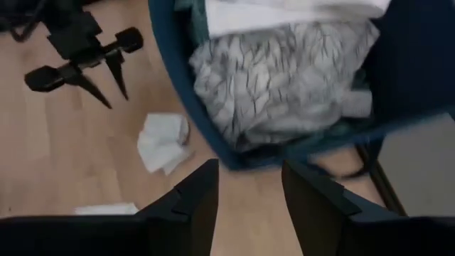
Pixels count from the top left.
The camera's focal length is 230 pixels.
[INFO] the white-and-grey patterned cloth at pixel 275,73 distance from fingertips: 20.9 cm
